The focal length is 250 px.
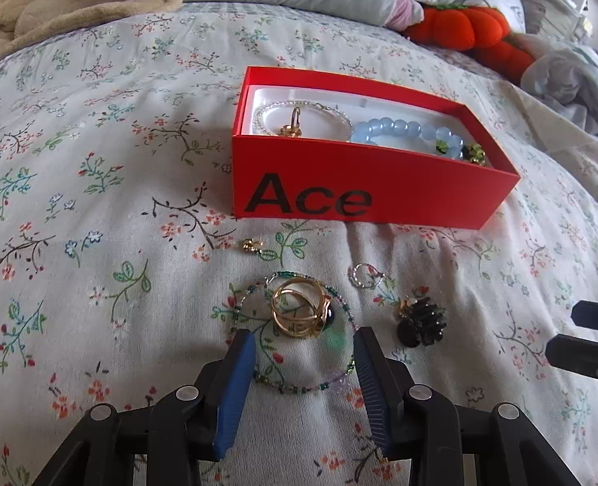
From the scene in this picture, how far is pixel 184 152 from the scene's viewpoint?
0.192 m

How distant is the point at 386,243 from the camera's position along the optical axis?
0.177 m

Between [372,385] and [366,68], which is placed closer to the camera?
[372,385]

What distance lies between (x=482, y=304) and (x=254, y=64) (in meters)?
0.373

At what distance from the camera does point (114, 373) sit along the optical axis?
0.333 ft

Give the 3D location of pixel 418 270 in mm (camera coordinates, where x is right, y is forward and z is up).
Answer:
(71, 167, -16)

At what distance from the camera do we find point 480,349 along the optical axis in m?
0.131

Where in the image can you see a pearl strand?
[291,108]

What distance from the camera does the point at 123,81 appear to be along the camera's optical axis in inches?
10.70

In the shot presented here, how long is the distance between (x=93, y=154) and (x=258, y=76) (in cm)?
13.4

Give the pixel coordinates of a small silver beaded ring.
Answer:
(363, 276)

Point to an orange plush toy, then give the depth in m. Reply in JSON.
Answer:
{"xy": [461, 27], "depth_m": 0.556}

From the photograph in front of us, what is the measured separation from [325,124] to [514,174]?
12.9 cm

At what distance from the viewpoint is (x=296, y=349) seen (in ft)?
0.418

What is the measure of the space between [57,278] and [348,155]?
0.163 metres

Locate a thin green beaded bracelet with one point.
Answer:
(303, 390)

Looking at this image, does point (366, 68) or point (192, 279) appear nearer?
point (192, 279)

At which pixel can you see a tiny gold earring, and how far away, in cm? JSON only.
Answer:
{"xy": [252, 246], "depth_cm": 15.7}

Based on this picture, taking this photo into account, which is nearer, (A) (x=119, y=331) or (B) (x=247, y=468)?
(B) (x=247, y=468)

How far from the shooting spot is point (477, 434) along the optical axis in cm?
5.4

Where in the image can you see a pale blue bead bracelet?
(408, 132)

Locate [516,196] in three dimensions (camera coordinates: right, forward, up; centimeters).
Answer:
(21.2, 23.2, 4.8)

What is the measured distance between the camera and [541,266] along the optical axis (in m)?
0.189
